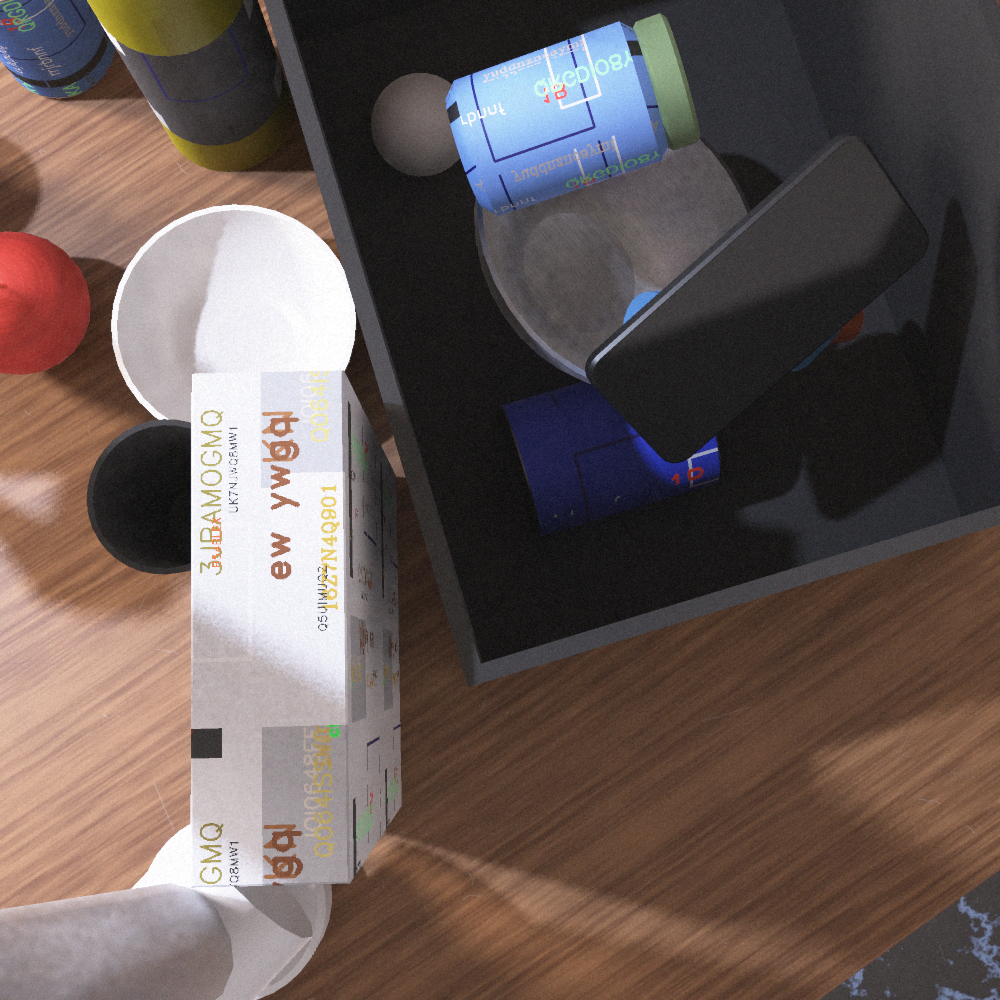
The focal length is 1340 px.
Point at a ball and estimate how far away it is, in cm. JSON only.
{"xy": [415, 125], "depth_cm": 73.4}
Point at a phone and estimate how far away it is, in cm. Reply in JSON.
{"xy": [760, 300], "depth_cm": 60.5}
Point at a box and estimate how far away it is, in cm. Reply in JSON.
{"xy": [290, 631], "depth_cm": 48.3}
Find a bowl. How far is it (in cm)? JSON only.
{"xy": [228, 305], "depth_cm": 77.5}
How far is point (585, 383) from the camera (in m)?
0.717
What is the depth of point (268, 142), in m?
0.775
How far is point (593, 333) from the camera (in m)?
0.718
